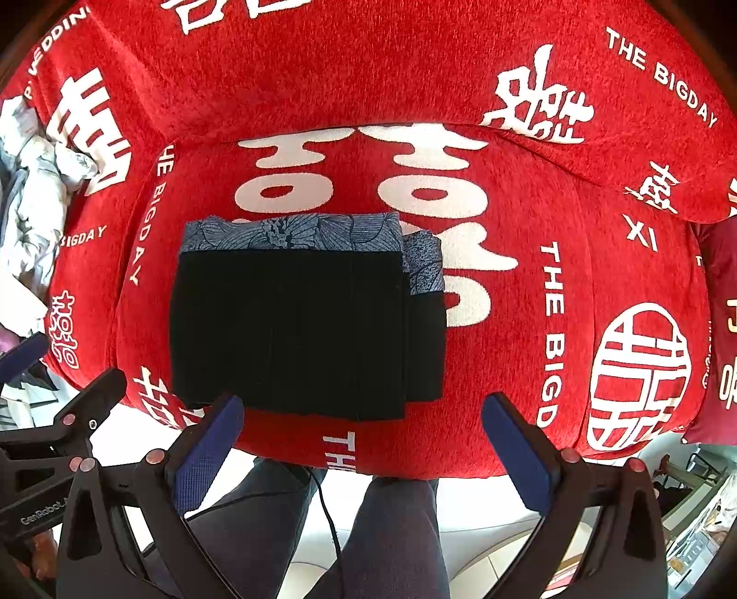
(1) In this picture, how far from the camera is the spot at pixel 230,220? No need to be exact.
Solution: 0.34 m
(2) Let me know the depth of the spot at pixel 540,255. No need to be exact.
Solution: 0.31 m
(3) Find the real distance, not the image one, between the spot at pixel 230,220 and the spot at pixel 393,156. No need to be exact.
Solution: 0.23 m
(4) Where along the depth axis is the spot at pixel 569,431, counting from the camera? No need to be exact.
Solution: 0.30 m
(5) What depth would a depth sensor at the camera report for the spot at pixel 255,178? No need to be exact.
Solution: 0.34 m
(6) In this picture, how far from the camera is the spot at pixel 347,190? No need to be exact.
Solution: 0.33 m
(7) How far is it from the spot at pixel 255,178 over to the spot at pixel 569,431? No need to be exact.
Solution: 0.57 m
